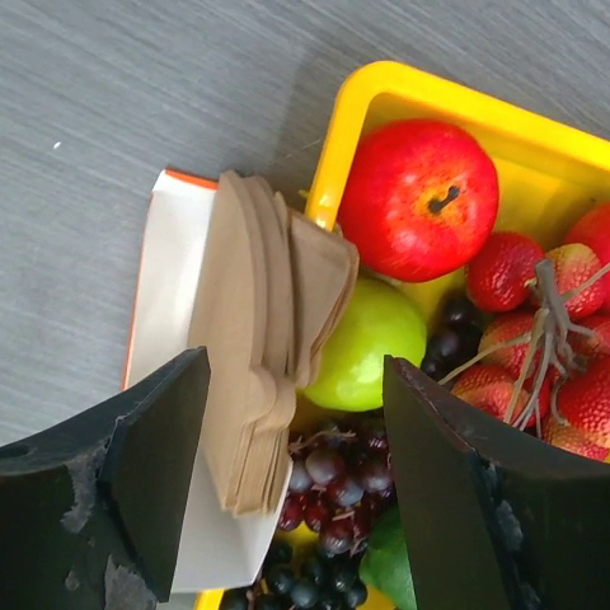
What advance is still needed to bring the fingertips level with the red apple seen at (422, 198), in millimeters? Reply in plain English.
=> For the fingertips to be even with the red apple seen at (422, 198), the arm must advance 90 mm.
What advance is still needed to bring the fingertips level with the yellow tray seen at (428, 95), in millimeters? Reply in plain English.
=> For the fingertips to be even with the yellow tray seen at (428, 95), the arm must advance 117 mm.
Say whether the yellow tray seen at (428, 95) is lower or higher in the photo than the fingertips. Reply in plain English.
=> The yellow tray seen at (428, 95) is higher in the photo.
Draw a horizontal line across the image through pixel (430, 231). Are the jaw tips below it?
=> Yes.
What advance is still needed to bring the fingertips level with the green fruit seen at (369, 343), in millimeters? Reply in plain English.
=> For the fingertips to be even with the green fruit seen at (369, 343), the arm must advance 55 mm.
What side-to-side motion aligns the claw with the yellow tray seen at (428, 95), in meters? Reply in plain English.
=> The lateral move that lines the hand up with the yellow tray seen at (428, 95) is 0.055 m to the right.
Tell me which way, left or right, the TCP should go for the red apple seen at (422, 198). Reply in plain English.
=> For alignment with the red apple seen at (422, 198), the direction of travel is right.
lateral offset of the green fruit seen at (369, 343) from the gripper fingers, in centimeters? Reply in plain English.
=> The side offset from the fingertips to the green fruit seen at (369, 343) works out to 3.4 cm to the right.
